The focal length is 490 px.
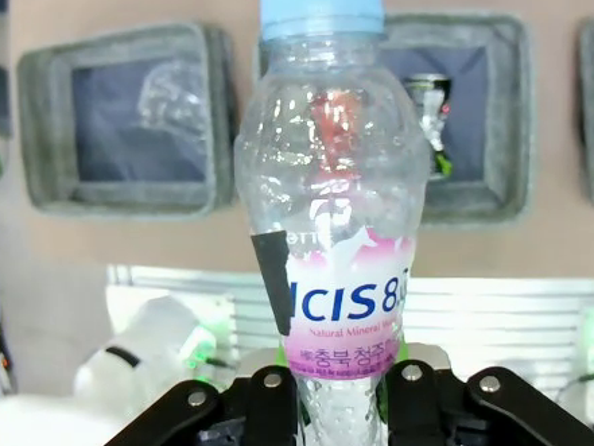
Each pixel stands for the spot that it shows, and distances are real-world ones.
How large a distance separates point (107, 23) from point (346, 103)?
2.036ft

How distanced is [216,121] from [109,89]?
200mm

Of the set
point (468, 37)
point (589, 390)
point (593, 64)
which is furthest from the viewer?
point (589, 390)

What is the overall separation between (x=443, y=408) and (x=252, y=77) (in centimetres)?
53.0

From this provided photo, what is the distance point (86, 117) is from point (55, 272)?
1492 mm

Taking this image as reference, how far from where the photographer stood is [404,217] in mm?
98

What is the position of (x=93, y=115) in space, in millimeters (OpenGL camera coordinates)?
(-284, 145, -631)

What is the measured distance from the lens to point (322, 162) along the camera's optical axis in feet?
0.303

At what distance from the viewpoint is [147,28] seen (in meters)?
0.502

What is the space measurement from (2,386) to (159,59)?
2368mm

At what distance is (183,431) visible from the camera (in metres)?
0.097

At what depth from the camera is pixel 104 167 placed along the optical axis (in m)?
0.648

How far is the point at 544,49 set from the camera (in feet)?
1.601

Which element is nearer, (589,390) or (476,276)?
(476,276)

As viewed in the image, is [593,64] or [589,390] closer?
[593,64]

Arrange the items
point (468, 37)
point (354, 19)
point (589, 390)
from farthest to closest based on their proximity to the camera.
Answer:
point (589, 390)
point (468, 37)
point (354, 19)

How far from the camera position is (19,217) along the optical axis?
186.2cm

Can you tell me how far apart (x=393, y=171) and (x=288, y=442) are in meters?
0.058

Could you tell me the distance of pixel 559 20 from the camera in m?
0.474

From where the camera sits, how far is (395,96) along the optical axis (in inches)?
3.91

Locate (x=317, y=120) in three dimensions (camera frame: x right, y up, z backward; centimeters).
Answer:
(0.4, 2.0, -9.4)

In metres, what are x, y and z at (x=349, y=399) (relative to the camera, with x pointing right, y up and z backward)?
(0.011, -0.039, -0.103)

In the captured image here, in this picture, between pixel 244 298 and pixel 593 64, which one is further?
pixel 244 298
